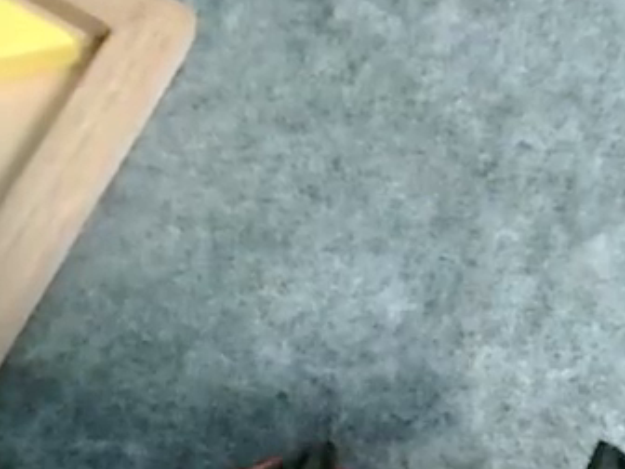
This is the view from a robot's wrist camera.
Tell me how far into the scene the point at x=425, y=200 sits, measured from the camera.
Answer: 156 millimeters
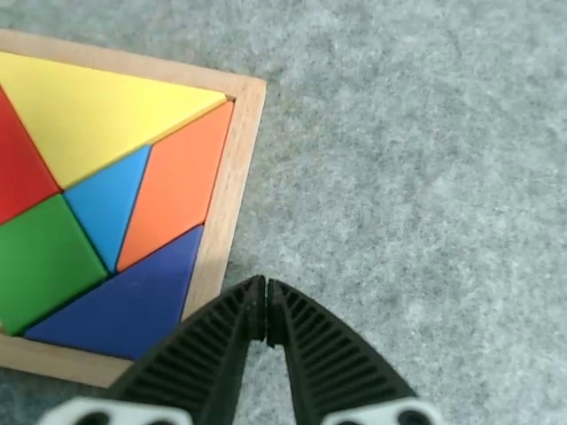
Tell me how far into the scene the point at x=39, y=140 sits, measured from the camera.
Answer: 145 millimeters
